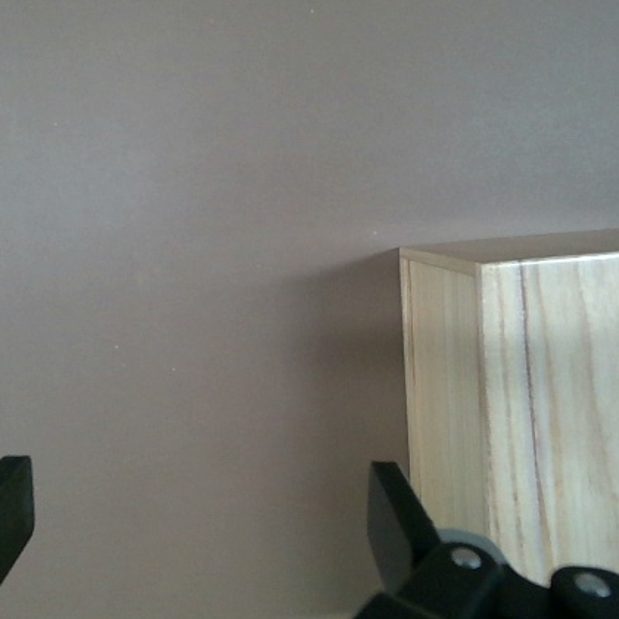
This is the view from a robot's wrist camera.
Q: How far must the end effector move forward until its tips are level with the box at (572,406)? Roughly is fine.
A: approx. 23 centimeters
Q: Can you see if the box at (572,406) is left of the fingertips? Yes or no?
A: no
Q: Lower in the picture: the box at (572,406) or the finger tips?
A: the finger tips
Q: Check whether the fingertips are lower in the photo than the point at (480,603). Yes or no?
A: no
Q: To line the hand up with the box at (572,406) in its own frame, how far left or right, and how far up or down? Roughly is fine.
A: right 25 centimeters / down 5 centimeters
